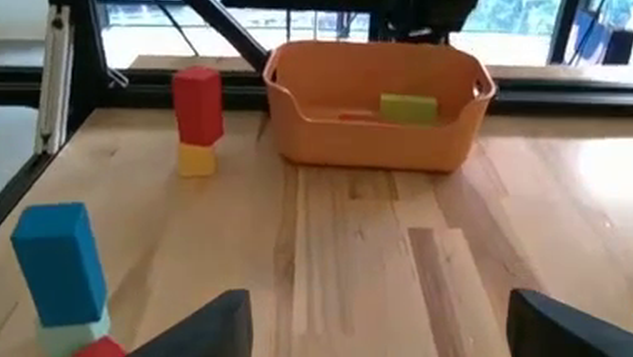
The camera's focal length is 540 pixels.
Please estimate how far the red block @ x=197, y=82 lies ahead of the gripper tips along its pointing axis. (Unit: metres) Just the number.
0.357
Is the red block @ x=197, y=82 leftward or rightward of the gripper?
left
